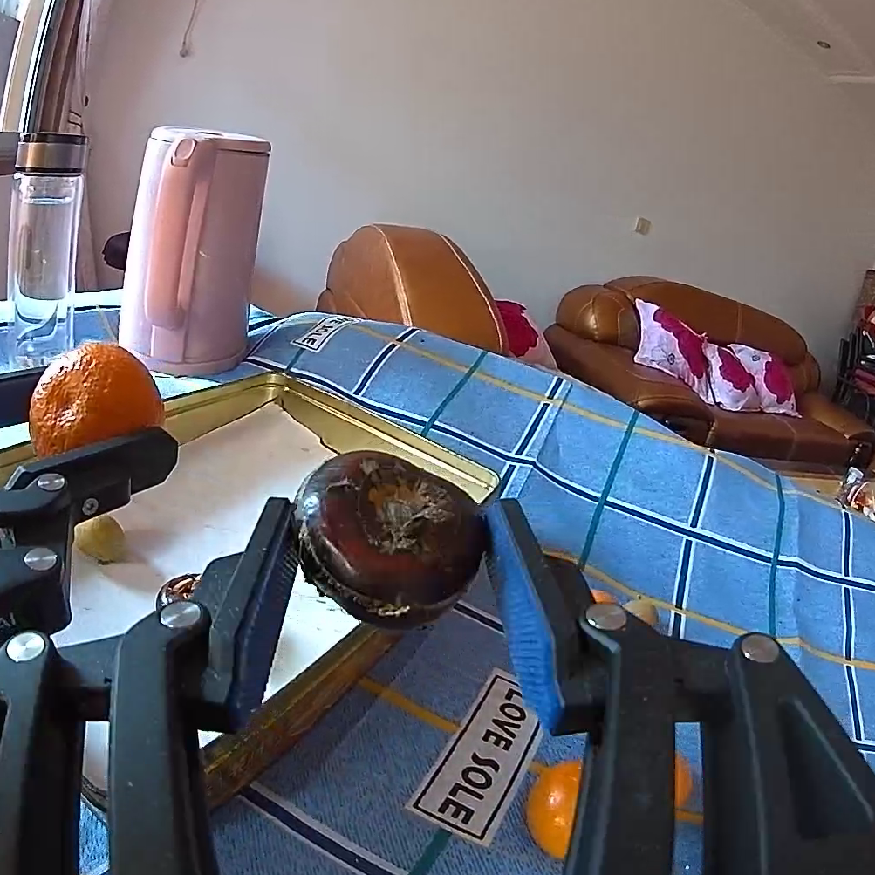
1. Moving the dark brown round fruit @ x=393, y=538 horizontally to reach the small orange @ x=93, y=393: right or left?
left
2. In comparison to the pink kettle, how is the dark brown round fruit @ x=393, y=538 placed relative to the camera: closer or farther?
closer
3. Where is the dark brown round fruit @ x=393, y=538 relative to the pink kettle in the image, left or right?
right
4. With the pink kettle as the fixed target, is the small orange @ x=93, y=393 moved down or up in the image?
up
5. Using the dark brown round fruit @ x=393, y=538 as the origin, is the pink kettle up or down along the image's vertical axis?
up
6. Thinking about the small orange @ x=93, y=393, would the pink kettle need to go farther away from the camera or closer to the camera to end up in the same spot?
closer
